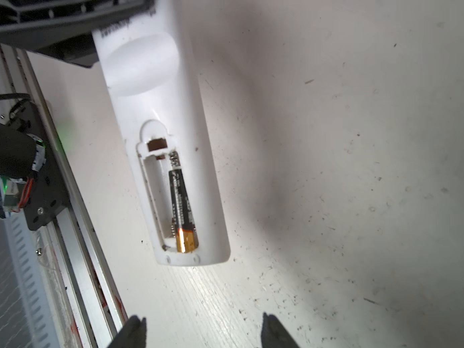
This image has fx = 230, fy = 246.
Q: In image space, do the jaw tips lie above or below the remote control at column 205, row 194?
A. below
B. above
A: A. below
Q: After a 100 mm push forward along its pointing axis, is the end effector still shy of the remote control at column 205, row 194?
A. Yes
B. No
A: B. No
